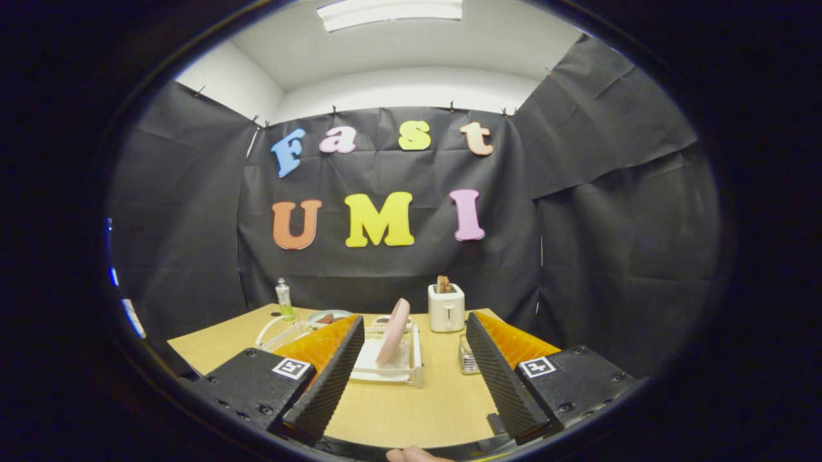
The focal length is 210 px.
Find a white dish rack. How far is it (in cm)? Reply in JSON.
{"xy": [393, 370], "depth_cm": 31.9}
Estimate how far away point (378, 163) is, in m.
1.089
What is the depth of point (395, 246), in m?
1.043
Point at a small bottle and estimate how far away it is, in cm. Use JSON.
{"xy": [283, 299], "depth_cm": 68.4}
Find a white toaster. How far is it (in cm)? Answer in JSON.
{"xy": [446, 308], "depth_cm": 65.9}
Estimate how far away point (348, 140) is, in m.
1.082
